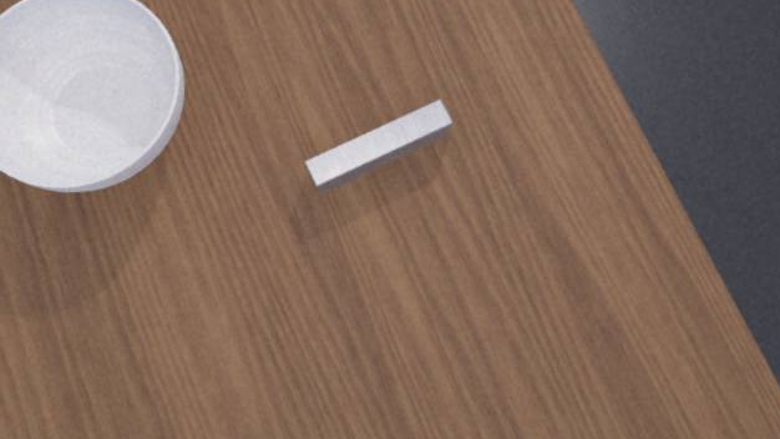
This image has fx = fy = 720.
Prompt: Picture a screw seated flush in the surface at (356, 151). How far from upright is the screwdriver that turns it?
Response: approx. 0°

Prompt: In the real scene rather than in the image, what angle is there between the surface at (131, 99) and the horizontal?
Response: approx. 0°

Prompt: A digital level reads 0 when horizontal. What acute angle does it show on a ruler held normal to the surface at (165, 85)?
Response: approx. 51°

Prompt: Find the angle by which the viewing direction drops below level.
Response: approx. 78°

